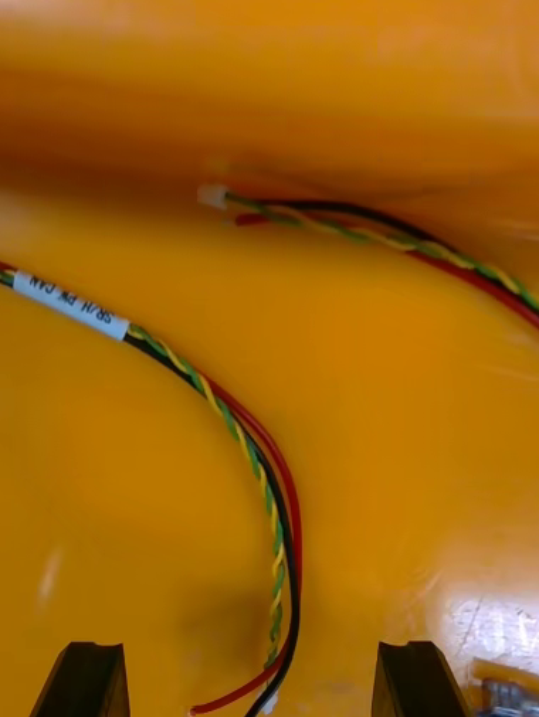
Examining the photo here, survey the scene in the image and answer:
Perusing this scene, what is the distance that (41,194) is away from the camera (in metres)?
0.106

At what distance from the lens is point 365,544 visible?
123 millimetres

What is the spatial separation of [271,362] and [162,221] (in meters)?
0.034

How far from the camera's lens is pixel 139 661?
13.2 cm

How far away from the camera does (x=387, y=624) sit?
128 mm

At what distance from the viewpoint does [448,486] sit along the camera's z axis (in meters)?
0.119

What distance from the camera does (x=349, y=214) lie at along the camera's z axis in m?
0.104

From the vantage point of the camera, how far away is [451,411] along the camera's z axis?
0.375 feet

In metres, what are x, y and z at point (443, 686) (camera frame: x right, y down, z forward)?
(0.028, 0.054, 0.089)

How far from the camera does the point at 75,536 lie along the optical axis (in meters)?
0.124

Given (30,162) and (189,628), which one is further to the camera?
(189,628)

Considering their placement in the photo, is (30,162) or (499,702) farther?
(499,702)

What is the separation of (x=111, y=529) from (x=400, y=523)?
0.211ft

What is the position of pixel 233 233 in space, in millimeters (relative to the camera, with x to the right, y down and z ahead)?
(-7, -24, 107)

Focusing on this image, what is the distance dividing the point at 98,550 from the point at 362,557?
60mm

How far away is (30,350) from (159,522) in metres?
0.046

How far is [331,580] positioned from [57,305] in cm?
8.4

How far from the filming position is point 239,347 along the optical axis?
11.2 cm

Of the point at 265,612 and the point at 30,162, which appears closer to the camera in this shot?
the point at 30,162

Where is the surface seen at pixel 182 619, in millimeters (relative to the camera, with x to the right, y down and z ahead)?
(-21, 62, 129)

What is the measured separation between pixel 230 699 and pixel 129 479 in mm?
64
